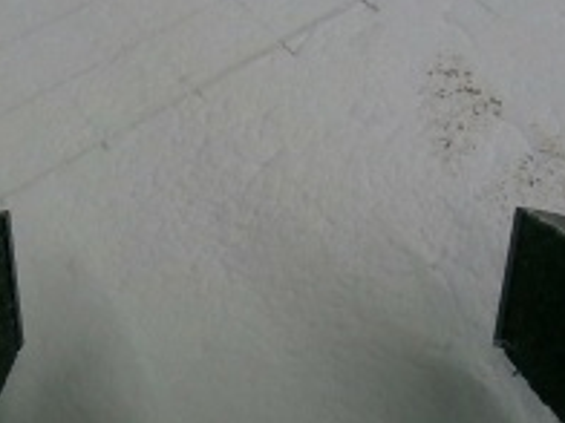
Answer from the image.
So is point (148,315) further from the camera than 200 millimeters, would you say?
No.
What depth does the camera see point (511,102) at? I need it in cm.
13.9 centimeters, roughly.
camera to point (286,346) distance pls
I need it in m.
It's roughly 0.109 meters from the lens.
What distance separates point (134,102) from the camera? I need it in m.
The depth is 0.135 meters.
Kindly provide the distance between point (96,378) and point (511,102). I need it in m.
About 0.101 meters, straight-line.
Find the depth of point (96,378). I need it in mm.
Approximately 103 millimeters.
